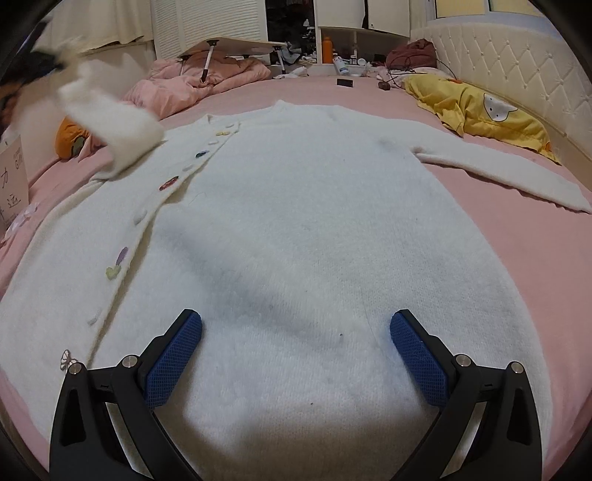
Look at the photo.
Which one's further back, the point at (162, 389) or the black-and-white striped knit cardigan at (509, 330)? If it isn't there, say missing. missing
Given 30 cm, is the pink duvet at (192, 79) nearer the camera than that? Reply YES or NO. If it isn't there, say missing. NO
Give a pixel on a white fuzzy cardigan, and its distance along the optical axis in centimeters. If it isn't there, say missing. (296, 221), 14.6 cm
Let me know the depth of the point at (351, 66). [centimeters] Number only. 116.2
